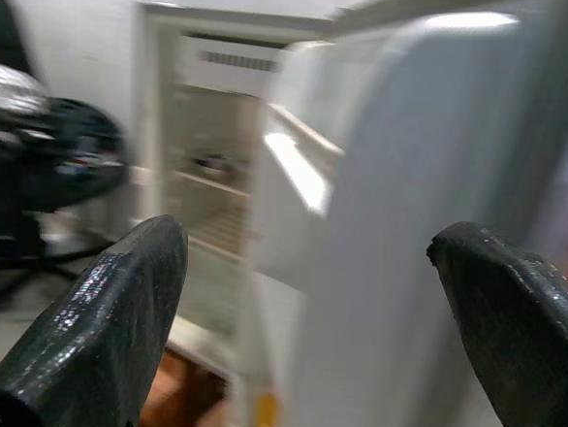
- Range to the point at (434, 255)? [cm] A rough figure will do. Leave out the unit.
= 10
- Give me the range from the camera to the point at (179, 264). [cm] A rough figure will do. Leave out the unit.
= 10
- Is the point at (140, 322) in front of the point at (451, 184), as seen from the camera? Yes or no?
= Yes.
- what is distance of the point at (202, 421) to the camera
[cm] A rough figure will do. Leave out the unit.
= 104
